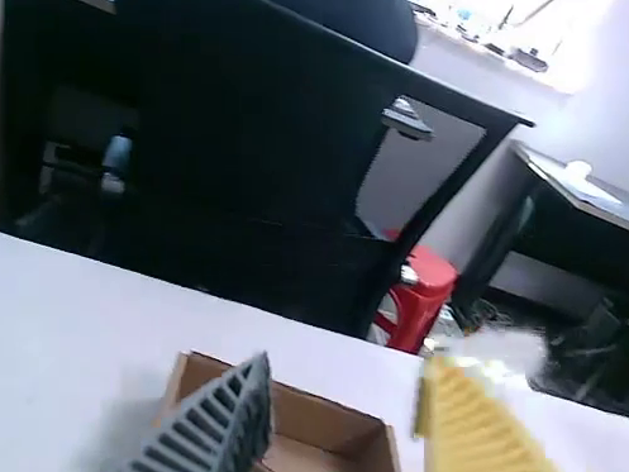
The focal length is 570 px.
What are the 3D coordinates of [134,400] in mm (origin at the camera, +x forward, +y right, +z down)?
(368, -117, 107)

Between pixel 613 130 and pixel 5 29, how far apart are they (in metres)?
2.058

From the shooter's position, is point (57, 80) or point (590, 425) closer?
point (590, 425)

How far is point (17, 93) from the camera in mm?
1880

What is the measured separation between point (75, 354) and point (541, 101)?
1.995 meters

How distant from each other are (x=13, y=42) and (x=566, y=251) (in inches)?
80.64

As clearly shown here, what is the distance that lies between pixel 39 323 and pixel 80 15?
166.2 centimetres

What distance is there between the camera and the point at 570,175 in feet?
6.524

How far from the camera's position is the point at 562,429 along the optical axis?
51.9 cm

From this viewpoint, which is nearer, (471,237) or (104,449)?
(104,449)

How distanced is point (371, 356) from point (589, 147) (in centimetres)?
190.1

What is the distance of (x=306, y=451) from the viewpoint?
39.4cm

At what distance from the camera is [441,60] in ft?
6.628

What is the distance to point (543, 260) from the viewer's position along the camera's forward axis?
7.252ft

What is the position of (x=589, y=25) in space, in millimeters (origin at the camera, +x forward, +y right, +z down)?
(1914, 895, -684)

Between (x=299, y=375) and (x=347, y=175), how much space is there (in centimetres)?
35.7

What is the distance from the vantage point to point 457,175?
2.560ft

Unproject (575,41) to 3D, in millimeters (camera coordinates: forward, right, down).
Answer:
(1940, 863, -644)

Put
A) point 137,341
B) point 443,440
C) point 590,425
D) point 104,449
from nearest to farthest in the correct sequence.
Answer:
point 443,440
point 104,449
point 137,341
point 590,425

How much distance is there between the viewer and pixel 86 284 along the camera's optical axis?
457 mm

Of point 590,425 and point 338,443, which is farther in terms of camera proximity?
point 590,425

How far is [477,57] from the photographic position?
200.0 centimetres

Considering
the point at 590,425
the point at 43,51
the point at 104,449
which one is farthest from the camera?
the point at 43,51
